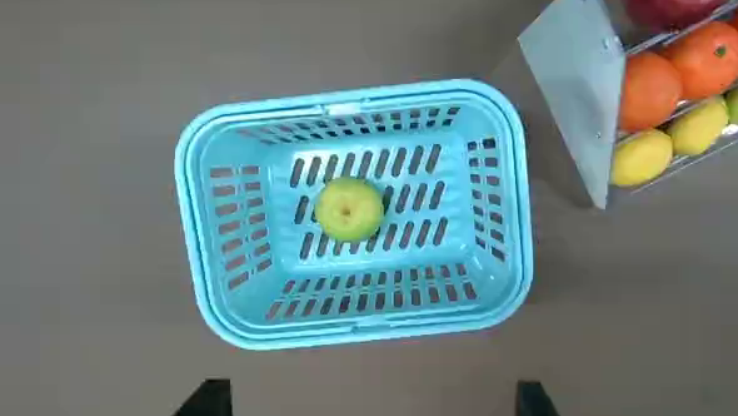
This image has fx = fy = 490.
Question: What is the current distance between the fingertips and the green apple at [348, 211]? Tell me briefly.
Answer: About 415 millimeters from the green apple at [348, 211].

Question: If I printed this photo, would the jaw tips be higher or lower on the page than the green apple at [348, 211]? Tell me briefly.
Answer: In the photo, the jaw tips appear lower than the green apple at [348, 211].

